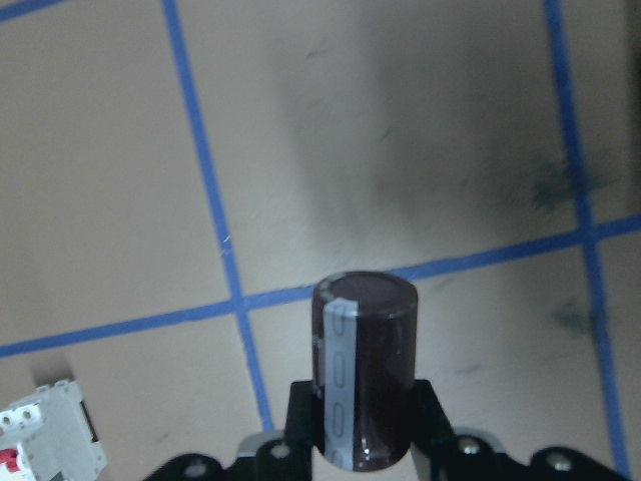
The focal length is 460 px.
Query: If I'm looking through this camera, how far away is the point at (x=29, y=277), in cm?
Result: About 35.6 cm.
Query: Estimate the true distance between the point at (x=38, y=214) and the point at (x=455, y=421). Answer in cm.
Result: About 34.4 cm.
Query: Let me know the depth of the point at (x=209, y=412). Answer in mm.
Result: About 353 mm.
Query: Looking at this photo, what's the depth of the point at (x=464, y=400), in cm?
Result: About 32.9 cm.
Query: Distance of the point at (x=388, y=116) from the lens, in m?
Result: About 0.308 m.
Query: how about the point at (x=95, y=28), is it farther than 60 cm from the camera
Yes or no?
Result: No.
